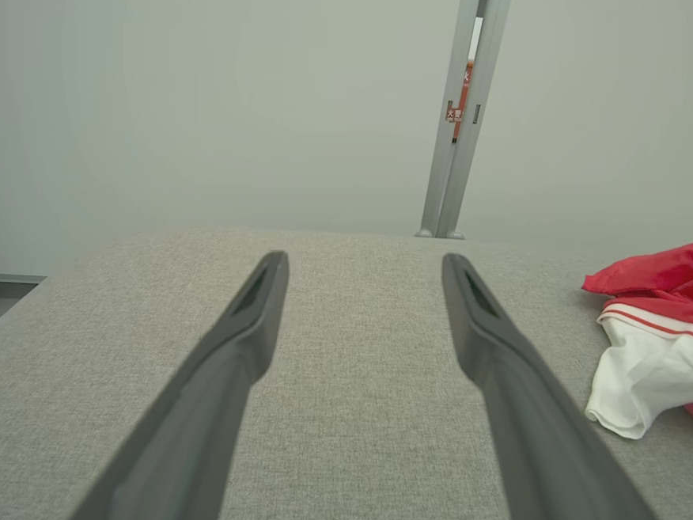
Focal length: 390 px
I need the actual distance from the spot at pixel (126, 338) to the spot at pixel (231, 402), not the on-screen one. In cm, please. -> 27.5
What's the depth to the spot at pixel (592, 383)? In cm, please. -> 28.4
Give me the depth of the spot at pixel (126, 338). In cm, please. -> 30.0
Next, the distance between the spot at pixel (592, 383) and the spot at pixel (301, 51). In cm, please. -> 62.5
Can you tell how far the spot at pixel (349, 272) is from the camera? In cm, please. -> 39.4
